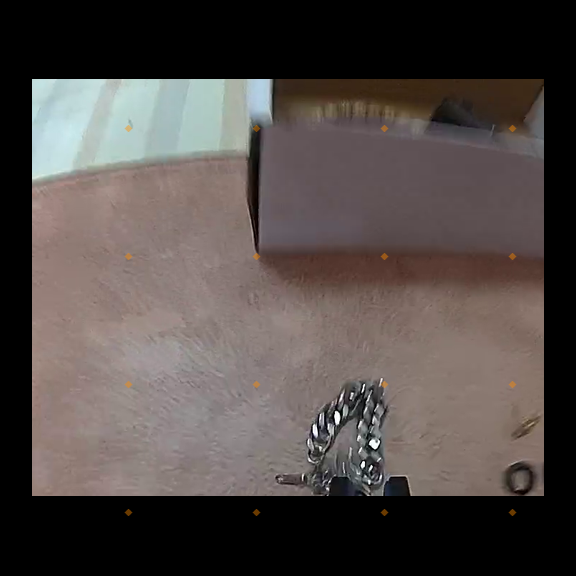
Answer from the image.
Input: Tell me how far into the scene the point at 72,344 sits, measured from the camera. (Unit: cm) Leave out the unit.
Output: 16.1
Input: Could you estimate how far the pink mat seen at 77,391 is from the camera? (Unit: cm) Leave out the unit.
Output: 15.2
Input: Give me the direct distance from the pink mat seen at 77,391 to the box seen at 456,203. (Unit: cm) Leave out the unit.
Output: 16.2
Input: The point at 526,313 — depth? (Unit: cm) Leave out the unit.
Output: 17.9
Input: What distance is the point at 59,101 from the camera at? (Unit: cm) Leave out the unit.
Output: 24.4
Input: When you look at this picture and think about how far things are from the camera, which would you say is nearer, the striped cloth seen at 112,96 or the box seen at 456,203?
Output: box
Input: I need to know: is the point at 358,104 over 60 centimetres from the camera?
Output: No.
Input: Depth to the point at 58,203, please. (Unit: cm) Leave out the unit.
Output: 19.8
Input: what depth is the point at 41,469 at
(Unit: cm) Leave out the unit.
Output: 13.6
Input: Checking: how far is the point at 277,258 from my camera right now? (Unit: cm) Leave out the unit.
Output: 18.5
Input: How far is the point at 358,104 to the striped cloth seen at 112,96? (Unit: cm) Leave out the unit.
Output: 15.0
